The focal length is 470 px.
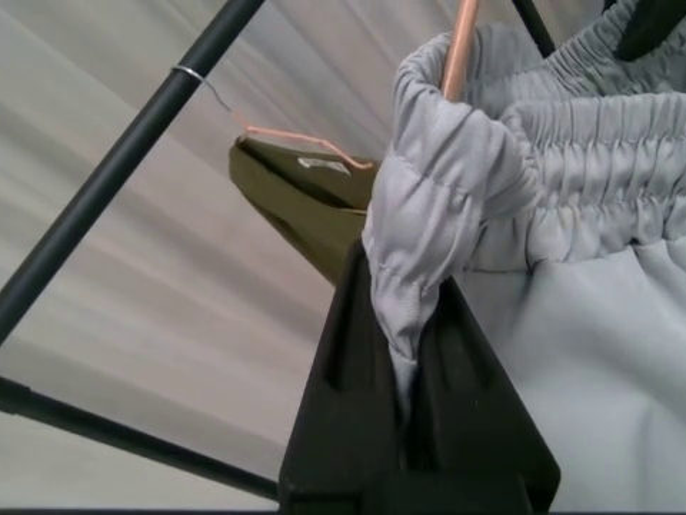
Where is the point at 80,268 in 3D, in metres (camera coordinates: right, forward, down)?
(-0.573, 1.017, 0.024)

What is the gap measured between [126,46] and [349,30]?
1.847 feet

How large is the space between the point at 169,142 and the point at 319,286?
57.0cm

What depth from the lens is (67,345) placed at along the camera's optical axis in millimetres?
1044

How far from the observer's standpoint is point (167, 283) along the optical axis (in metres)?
1.135

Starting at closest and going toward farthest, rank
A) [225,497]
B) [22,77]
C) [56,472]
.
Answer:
1. [22,77]
2. [56,472]
3. [225,497]

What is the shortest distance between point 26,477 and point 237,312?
1.941 ft

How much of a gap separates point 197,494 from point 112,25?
1.182 meters

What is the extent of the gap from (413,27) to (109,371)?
1.234 metres

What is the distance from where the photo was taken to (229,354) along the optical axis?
49.81 inches

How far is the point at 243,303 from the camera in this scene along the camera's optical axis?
1257 millimetres

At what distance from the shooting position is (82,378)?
1.068 meters

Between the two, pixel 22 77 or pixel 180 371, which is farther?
pixel 180 371

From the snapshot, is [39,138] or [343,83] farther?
[343,83]

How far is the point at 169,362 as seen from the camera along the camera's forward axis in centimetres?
118.0

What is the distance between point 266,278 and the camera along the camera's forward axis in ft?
4.182

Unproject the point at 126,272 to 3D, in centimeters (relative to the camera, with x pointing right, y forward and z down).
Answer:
(-50.1, 107.8, 3.5)

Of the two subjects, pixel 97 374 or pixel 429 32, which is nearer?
pixel 97 374

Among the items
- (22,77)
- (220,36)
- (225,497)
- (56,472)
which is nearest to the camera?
(220,36)

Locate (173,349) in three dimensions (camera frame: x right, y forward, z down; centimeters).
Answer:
(-42.9, 117.9, 23.4)

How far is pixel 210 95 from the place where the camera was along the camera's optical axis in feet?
3.527

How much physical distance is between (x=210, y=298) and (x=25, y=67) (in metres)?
0.624

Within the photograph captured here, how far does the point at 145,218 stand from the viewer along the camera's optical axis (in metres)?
1.074
